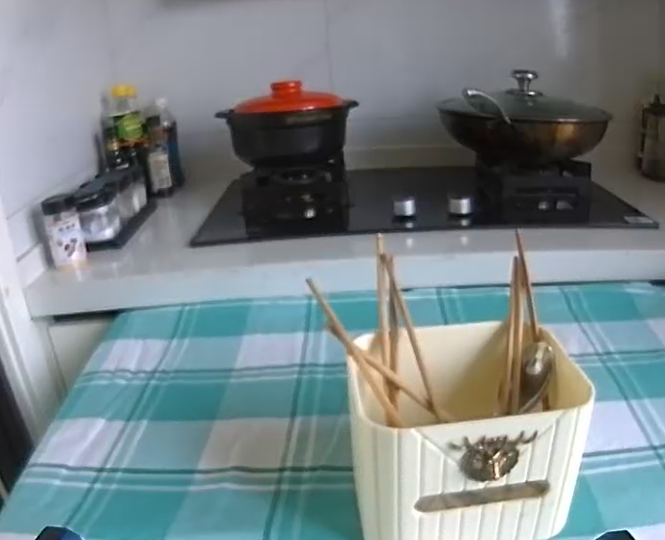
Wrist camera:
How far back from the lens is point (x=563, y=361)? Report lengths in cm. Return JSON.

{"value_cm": 41.2}

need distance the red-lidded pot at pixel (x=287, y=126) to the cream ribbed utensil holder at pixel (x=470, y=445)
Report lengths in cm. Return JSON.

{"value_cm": 72.3}

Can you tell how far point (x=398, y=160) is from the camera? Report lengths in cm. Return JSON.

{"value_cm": 131.1}

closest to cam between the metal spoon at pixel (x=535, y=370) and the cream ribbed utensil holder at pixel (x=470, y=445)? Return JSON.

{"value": "cream ribbed utensil holder"}

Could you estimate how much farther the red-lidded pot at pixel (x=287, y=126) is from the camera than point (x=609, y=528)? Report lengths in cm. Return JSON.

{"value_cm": 56.8}

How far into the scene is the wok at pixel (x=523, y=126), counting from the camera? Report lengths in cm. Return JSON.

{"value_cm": 90.2}

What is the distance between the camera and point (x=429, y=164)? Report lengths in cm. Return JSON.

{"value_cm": 130.3}

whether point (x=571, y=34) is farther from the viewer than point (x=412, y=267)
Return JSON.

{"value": true}

